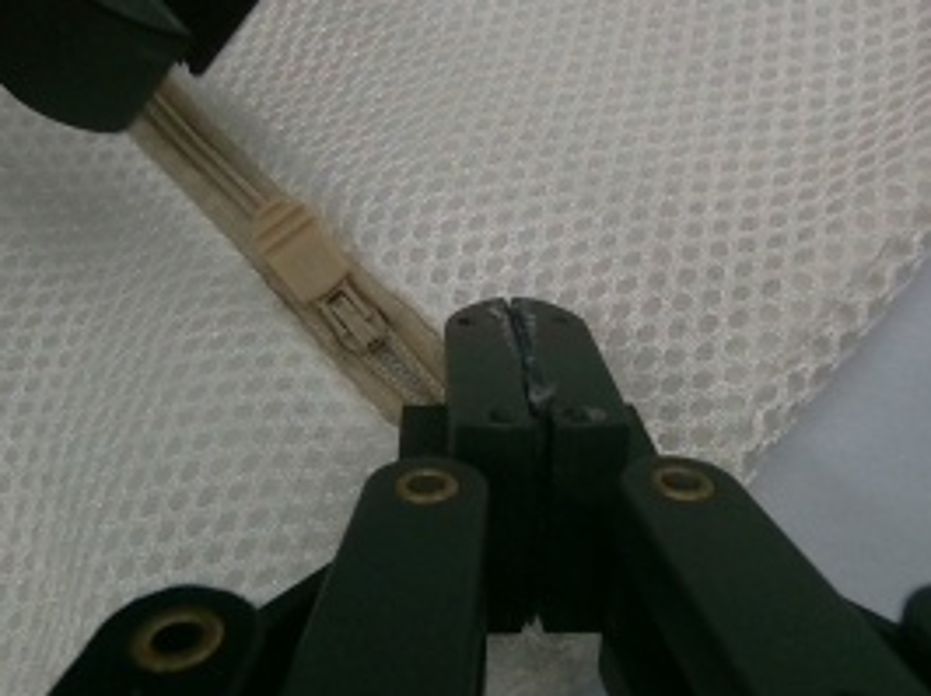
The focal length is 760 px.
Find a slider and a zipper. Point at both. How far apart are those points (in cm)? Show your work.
Slider: at (295, 246), depth ~ 10.6 cm
Zipper: at (372, 334), depth ~ 10.0 cm
Gap across the image ~ 1.7 cm
Depth gap = 10.6 - 10.0 = 0.6 cm
Total distance = sqrt(gap across the image**2 + depth gap**2) = sqrt(1.7**2 + 0.6**2) = 1.8 cm
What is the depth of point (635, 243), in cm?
10.3
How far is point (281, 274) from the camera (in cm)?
10.4
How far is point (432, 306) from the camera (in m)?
0.10
